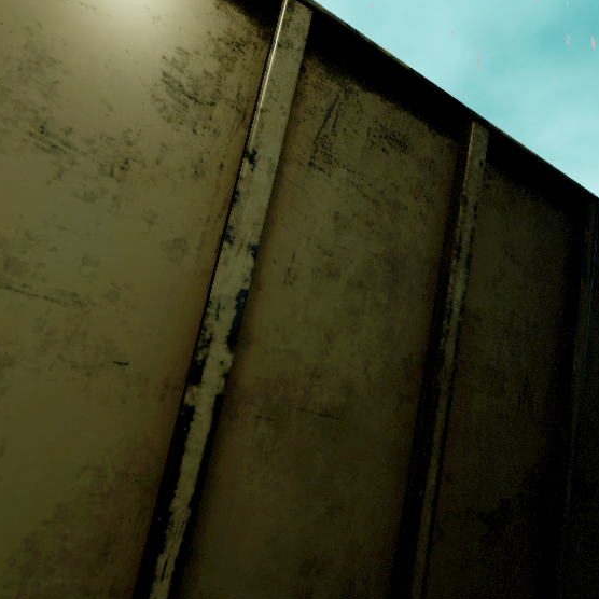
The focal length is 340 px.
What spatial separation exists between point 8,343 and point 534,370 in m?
2.64

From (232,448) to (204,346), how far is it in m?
0.43

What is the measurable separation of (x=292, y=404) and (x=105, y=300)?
825mm

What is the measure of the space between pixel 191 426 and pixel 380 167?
1479mm

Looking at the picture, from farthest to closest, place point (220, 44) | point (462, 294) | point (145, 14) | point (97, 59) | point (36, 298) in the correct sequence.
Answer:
point (462, 294), point (220, 44), point (145, 14), point (97, 59), point (36, 298)

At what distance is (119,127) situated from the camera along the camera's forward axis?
4.25ft

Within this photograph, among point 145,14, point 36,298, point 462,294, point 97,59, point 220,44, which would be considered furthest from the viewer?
point 462,294

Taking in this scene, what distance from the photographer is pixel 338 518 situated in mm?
1494

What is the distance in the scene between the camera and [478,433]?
1.89 m

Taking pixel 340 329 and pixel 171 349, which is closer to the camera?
pixel 171 349

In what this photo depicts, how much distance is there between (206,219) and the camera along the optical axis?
1.39m

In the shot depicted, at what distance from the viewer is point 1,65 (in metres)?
1.17

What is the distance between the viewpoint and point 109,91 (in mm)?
1294

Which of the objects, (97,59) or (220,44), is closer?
(97,59)

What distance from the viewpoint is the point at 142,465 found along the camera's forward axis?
3.96ft

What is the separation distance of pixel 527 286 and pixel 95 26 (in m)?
2.50

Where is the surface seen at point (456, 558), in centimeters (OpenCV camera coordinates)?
(83, 138, 174)

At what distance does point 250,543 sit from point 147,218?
4.35 feet

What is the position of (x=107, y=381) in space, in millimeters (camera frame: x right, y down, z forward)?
(-666, 289, 1192)

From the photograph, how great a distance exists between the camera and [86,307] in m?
1.19

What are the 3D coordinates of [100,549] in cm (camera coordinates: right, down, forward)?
(-67, 85, 113)

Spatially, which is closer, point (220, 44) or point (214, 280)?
point (214, 280)

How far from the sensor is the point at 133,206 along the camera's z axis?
1.29m
